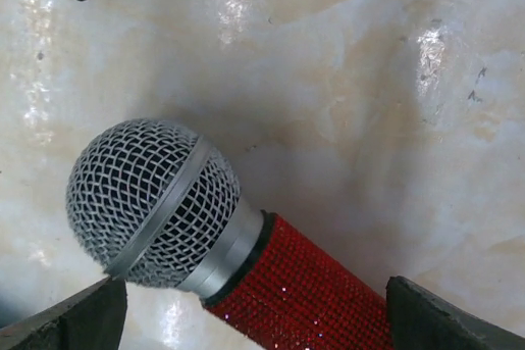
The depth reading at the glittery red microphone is 11.3 centimeters.
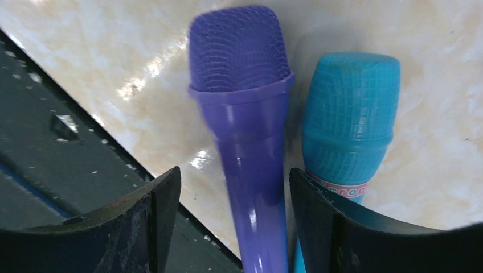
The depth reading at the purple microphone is 10.3 centimeters.
